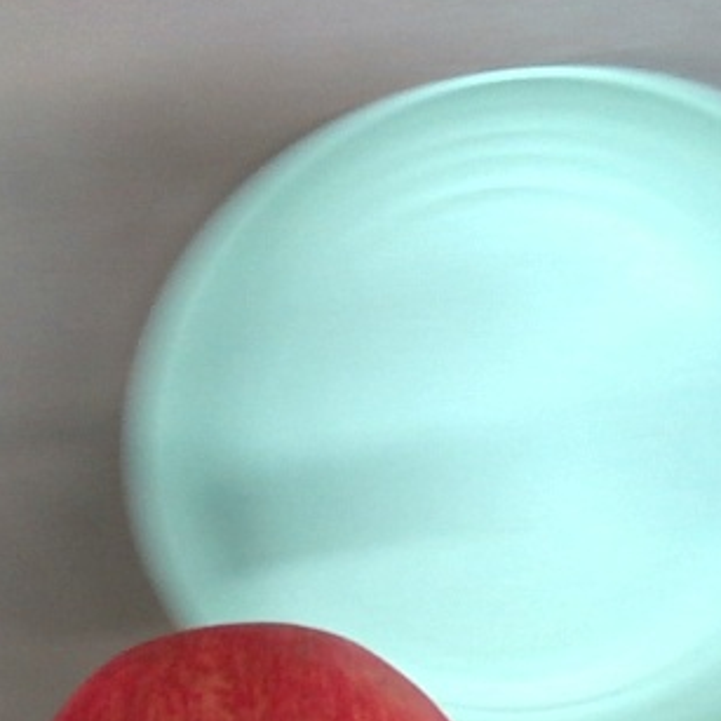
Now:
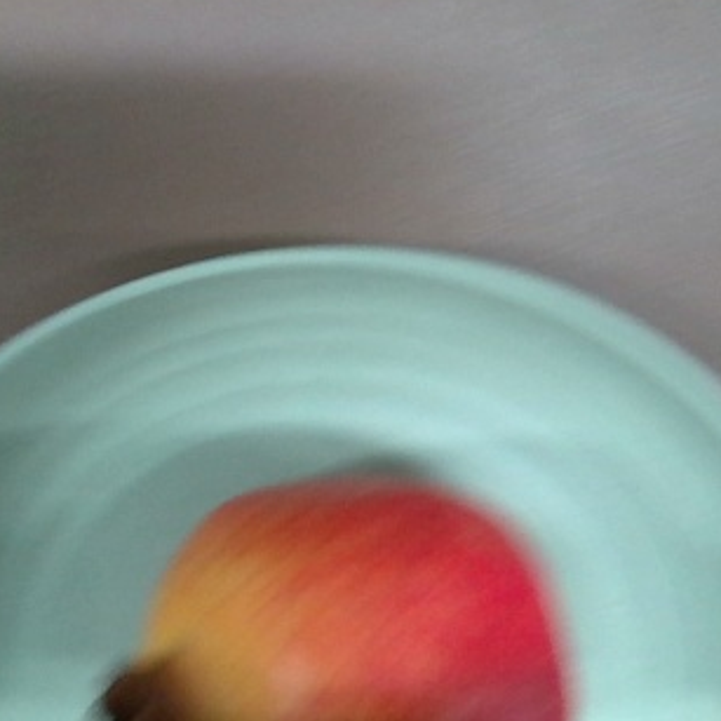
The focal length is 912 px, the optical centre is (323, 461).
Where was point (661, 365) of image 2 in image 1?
[718, 111]
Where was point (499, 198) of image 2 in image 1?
[561, 13]
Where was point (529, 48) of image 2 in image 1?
out of view
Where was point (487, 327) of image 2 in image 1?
[572, 112]
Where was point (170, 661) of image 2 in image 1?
moved
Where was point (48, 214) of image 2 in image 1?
[234, 115]
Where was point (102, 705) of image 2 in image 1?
moved
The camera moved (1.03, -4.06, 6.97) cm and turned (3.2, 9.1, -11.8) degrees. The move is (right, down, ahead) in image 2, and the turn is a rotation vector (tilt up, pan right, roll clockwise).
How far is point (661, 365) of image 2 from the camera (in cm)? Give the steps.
In image 1: (718, 111)
Lens distortion: small
Without the rotation = (718, 111) rotated by (-3.2, -9.1, 11.8) degrees = (604, 253)
Disparity in y = 253 - 365 = -112 px
Pixels from centre = 253 - 461 = -208 px
Depth = (focal length * move down - pixels from centre * move ahead) / disparity = (912 * (-4.06) - (-208) * 6.97) / (-112) = (-3702.72 - (-1449.76)) / (-112) = -2252.96 / (-112) = 20.1 cm
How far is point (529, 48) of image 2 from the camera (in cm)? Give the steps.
In image 1: out of view, so can't triangulate
Depth by eye ≈ 17.8 cm
